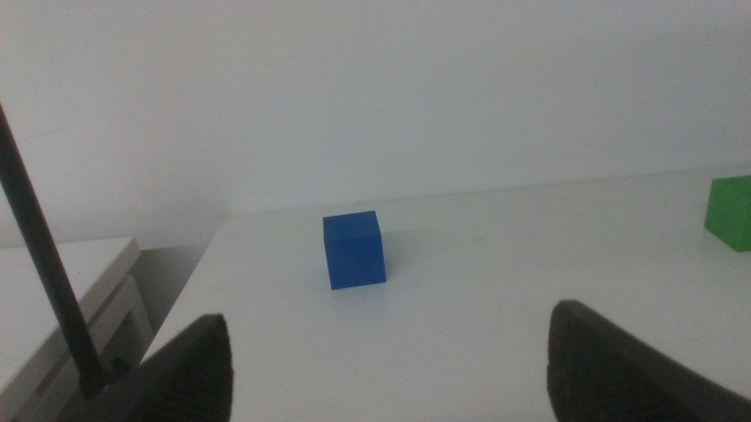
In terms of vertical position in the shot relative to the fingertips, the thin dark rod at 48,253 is further up.
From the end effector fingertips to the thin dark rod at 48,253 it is 406 millimetres.
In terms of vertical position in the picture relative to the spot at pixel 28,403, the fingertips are further up.
